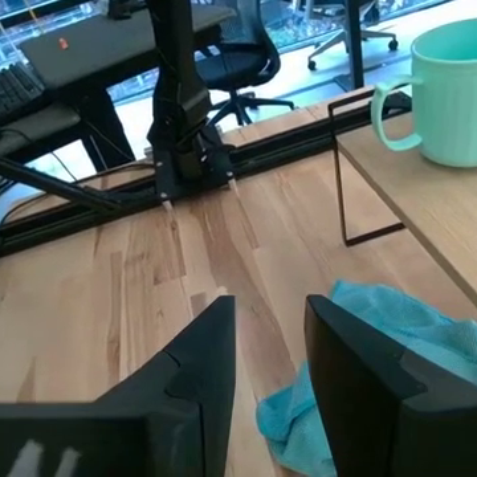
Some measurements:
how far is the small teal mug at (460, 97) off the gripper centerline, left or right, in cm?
Best guess: 14.8 cm to the right.

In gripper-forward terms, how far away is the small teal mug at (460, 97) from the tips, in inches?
I'd say 8.7 in.

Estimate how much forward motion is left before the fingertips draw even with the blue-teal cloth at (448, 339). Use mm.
That'd be 220 mm.

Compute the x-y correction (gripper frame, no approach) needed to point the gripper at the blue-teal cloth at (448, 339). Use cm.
Move the gripper 17.3 cm to the right and 15.3 cm down.

